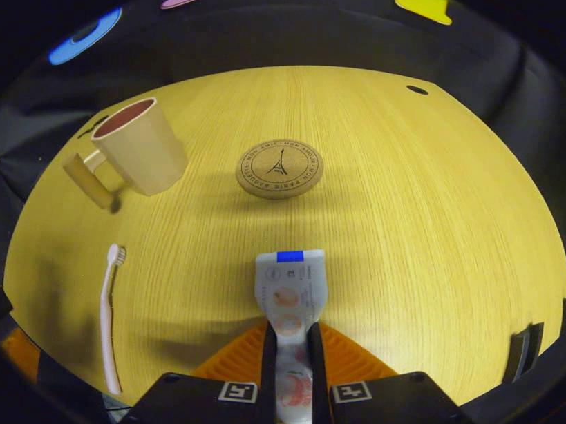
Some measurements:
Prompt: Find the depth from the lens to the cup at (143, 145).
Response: 6.6 in from the camera.

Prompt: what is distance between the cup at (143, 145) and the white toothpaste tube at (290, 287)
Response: roughly 7.5 in

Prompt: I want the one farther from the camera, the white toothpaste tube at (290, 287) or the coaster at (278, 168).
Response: The coaster is the more distant one.

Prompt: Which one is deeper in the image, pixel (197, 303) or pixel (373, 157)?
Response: My answer is pixel (373, 157).

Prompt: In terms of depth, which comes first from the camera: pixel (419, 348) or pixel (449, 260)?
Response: Pixel (419, 348) is closer.

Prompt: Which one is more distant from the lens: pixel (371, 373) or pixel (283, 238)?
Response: Pixel (283, 238), by depth.

